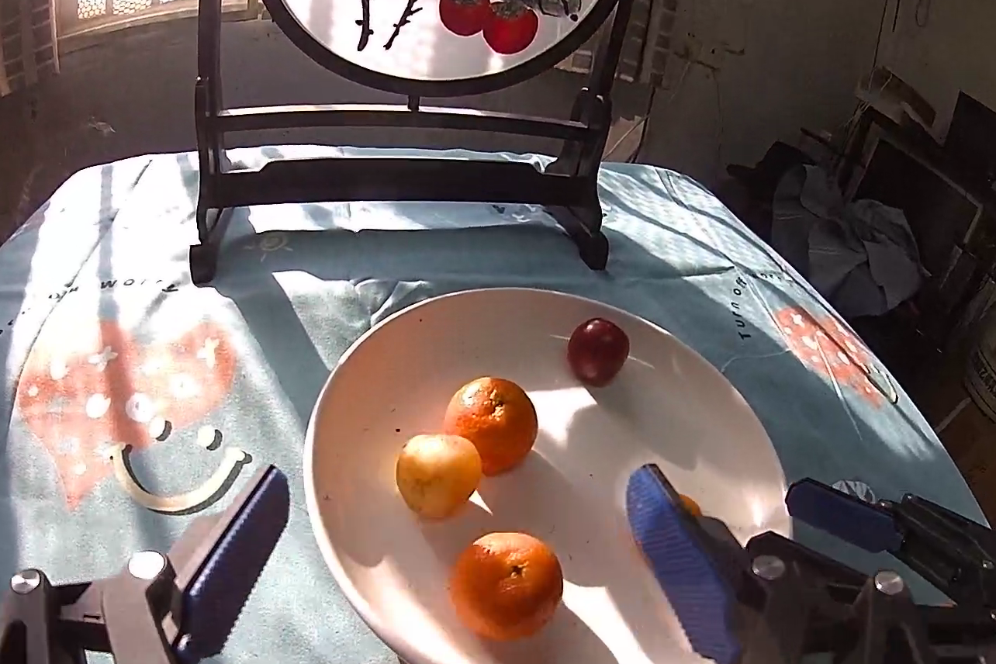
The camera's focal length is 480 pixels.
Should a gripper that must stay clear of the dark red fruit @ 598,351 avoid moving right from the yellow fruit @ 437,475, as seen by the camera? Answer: Yes
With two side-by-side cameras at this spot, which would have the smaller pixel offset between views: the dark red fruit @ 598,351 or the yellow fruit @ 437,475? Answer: The dark red fruit
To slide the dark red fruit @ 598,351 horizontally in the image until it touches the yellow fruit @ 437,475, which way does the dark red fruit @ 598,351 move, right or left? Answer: Left
